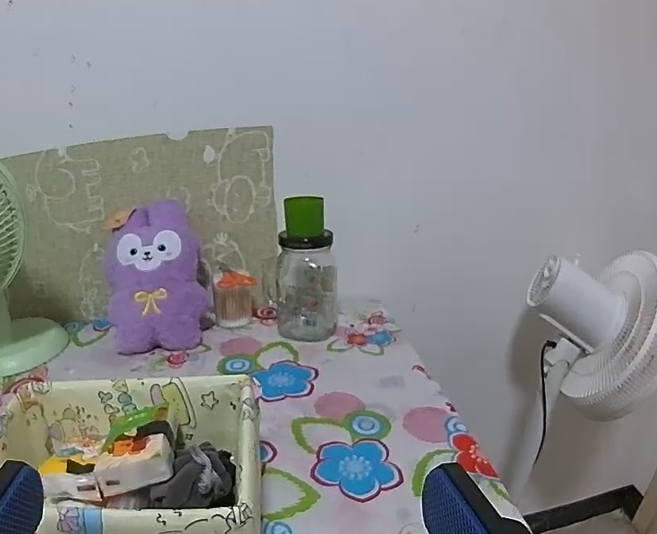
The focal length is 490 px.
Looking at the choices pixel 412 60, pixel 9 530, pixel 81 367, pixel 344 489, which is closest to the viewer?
pixel 9 530

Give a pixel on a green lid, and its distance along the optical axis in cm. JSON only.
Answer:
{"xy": [304, 217], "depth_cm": 61.2}

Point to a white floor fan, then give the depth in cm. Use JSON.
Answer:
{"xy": [609, 327], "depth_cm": 67.7}

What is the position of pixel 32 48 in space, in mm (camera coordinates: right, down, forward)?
(-422, -350, 589)

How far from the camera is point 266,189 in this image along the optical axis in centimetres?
72.9

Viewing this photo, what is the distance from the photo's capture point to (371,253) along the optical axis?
787 millimetres

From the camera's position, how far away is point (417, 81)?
724mm

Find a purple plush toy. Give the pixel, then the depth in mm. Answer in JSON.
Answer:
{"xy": [156, 284], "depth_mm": 610}

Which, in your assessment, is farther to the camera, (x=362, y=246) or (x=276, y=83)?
(x=362, y=246)

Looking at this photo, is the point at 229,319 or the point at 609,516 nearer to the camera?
the point at 229,319

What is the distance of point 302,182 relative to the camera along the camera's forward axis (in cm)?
73.5

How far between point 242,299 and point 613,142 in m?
0.759

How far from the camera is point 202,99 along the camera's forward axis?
2.206 feet

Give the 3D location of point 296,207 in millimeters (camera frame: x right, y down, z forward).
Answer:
(-39, -74, 611)

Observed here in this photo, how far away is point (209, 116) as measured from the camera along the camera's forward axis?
0.681 meters

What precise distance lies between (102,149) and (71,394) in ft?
1.456

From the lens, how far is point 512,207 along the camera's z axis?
2.668ft

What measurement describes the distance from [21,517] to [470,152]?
79.5 centimetres

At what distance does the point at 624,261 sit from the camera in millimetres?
740

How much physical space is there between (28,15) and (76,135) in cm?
21.9
